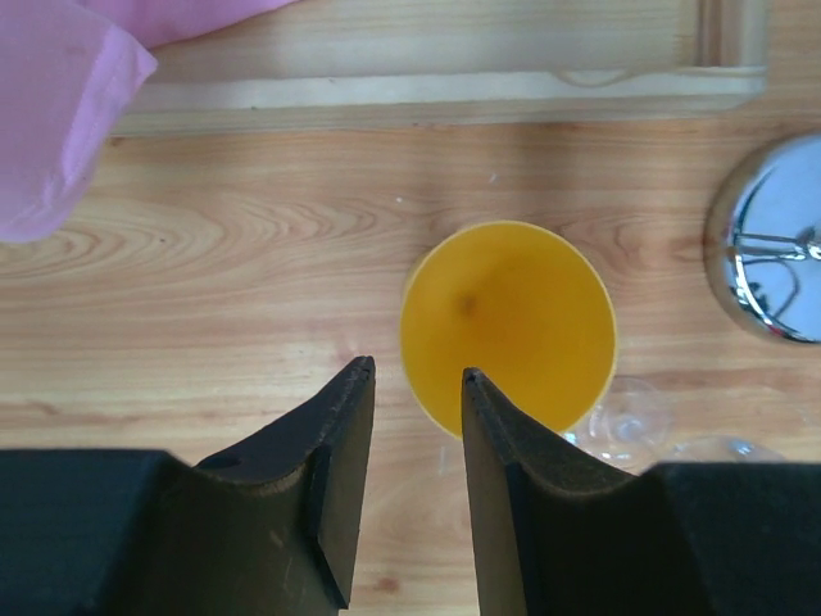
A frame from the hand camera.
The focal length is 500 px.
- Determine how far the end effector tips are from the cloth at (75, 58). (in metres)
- Roughly 0.160 metres
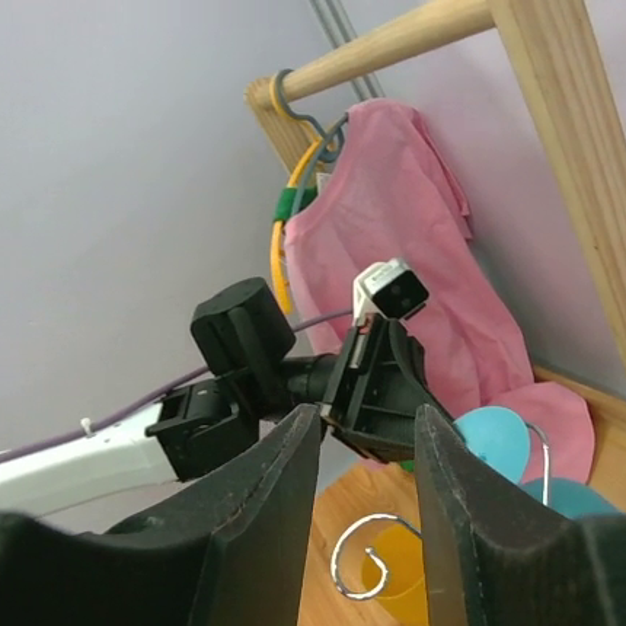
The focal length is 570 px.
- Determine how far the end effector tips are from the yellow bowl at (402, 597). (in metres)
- Roughly 0.431 metres
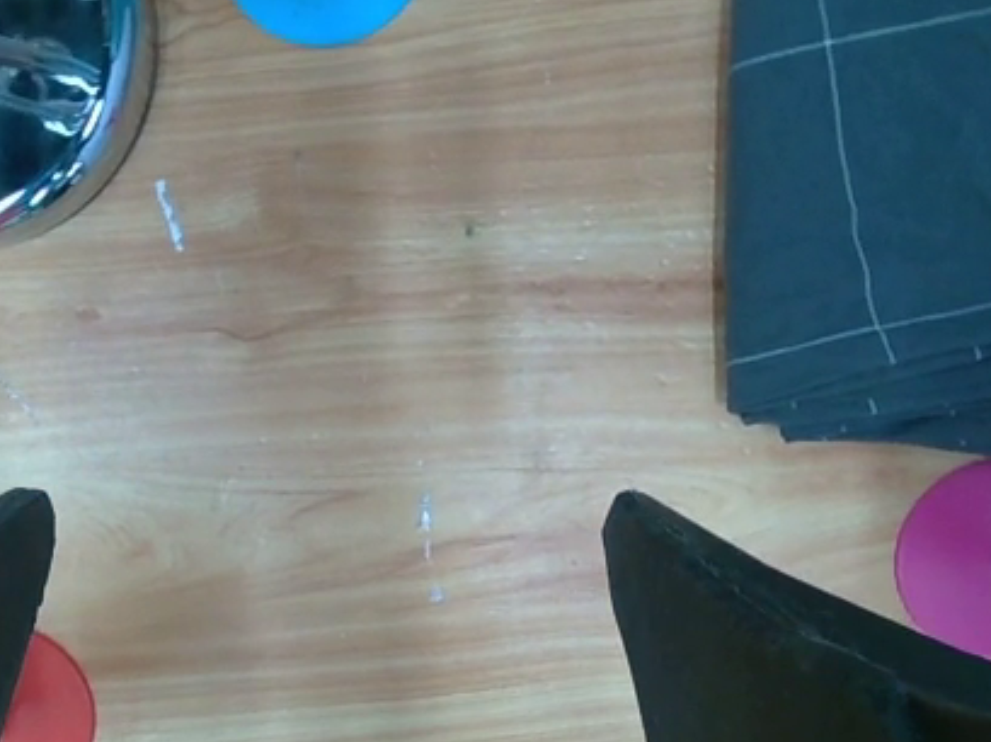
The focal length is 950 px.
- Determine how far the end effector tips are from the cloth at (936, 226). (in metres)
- Roughly 0.260 metres
